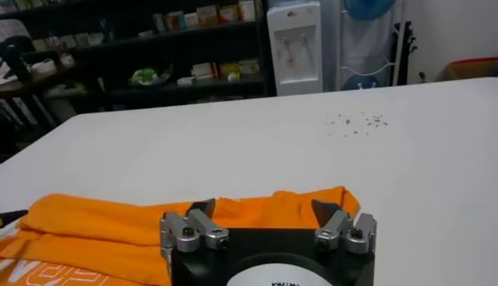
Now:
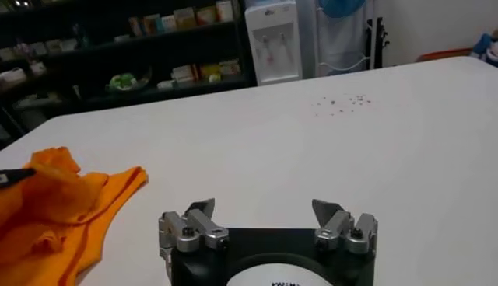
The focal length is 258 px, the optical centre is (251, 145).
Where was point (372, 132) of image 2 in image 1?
[385, 158]
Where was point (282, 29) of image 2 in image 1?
[304, 31]
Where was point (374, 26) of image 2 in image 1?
[402, 31]
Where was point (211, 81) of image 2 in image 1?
[230, 79]
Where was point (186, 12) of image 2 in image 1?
[209, 10]
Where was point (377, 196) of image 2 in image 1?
[384, 231]
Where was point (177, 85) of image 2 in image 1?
[196, 81]
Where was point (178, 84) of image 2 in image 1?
[197, 81]
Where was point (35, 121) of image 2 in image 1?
[62, 110]
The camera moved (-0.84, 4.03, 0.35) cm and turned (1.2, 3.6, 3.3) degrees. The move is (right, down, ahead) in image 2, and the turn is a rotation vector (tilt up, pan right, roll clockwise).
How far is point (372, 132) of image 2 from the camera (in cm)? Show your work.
Match in image 1: (385, 158)
Lens distortion: small
Without the rotation = (385, 158) rotated by (-1.2, -3.6, -3.3) degrees = (366, 156)
Parallax in y = 156 - 132 = 24 px
Pixels from centre = 156 - 145 = 11 px
Depth = (focal length * move down - pixels from centre * move ahead) / parallax = (258 * 4.03 - 11 * 0.35) / 24 = (1039.74 - 3.85) / 24 = 1035.89 / 24 = 43.2 cm
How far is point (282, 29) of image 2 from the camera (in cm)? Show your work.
Match in image 1: (304, 31)
Lens distortion: small
Without the rotation = (304, 31) rotated by (-1.2, -3.6, -3.3) degrees = (281, 36)
Parallax in y = 36 - 29 = 7 px, too small to triangulate
Depth by eye ~ 148.9 cm
